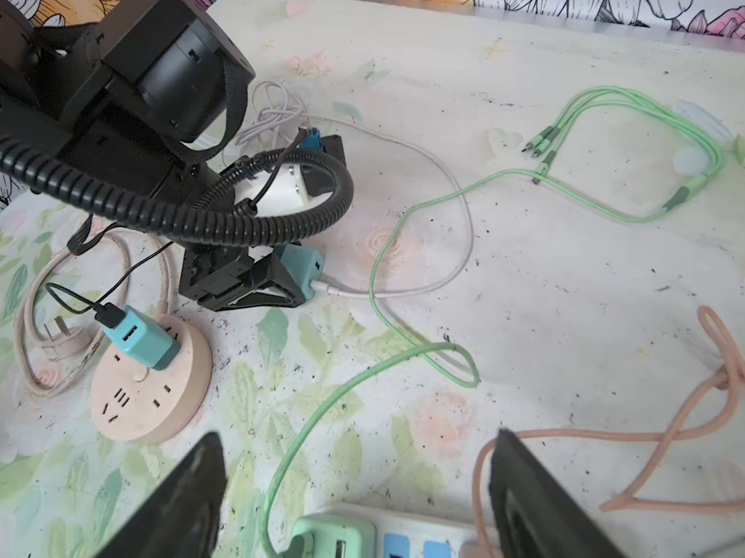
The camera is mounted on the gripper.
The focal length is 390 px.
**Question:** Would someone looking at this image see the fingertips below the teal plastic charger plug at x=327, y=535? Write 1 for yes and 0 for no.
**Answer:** 0

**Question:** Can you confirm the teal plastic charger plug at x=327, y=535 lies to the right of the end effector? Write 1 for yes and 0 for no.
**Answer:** 0

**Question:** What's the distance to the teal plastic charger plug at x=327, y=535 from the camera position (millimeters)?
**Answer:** 210 millimeters

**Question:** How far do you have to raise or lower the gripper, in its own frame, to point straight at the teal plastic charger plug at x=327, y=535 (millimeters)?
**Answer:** Down: 144 millimeters

